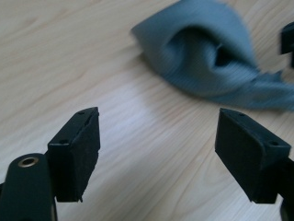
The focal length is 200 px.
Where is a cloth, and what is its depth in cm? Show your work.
Position in the image: (214, 60)
Opposite edges: (195, 96), (249, 37)
Size in the image = √((249 - 195)² + (96 - 37)²) = 80 px
Real size ≈ 6.6 cm
Depth = focal length · real size / size in the image = 200 · 6.6 / 80 = 16.5 cm
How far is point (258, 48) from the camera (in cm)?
22.1
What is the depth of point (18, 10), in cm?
21.2
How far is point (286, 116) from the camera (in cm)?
17.2
